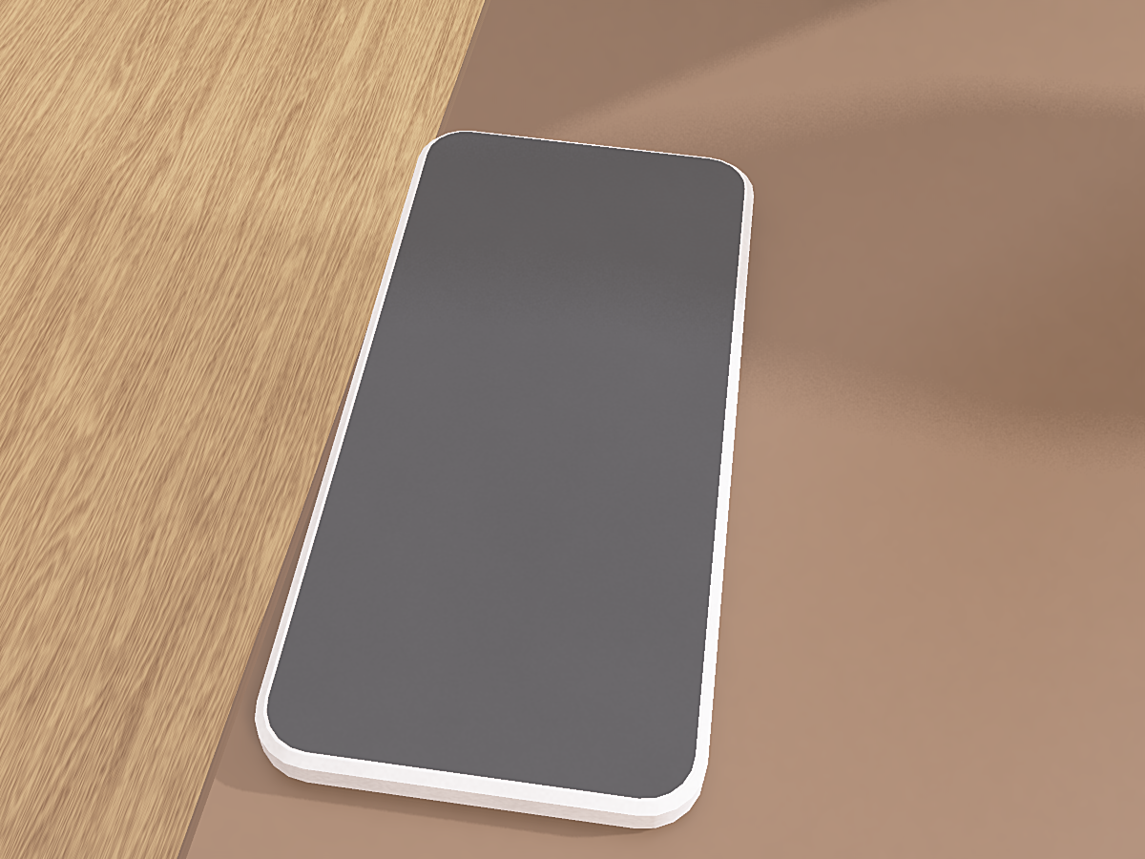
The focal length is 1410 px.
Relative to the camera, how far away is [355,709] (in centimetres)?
21.5

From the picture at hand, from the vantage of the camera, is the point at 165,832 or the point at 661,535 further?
the point at 165,832

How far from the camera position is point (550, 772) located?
20.9cm

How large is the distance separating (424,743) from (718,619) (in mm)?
51

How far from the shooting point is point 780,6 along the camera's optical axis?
33.7cm

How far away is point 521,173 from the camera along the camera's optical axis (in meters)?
0.288

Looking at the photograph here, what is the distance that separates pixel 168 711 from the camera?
47.84 inches

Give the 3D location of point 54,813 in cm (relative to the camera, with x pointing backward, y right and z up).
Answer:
(-115.7, -42.6, -31.6)

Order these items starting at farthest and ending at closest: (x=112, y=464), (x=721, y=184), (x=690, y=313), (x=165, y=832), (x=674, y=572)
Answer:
(x=112, y=464)
(x=165, y=832)
(x=721, y=184)
(x=690, y=313)
(x=674, y=572)

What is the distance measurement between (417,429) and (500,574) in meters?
0.033

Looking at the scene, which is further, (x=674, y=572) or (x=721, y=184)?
(x=721, y=184)

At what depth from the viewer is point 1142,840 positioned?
0.703 ft

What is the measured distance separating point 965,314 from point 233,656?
106.6 centimetres

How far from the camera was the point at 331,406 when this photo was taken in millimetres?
1422

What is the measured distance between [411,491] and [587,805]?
6.2cm

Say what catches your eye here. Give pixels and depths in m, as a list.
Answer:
- phone [528,492]: 0.240 m

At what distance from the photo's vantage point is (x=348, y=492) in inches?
9.40

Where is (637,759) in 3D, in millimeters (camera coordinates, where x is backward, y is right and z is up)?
(-211, 10, -49)
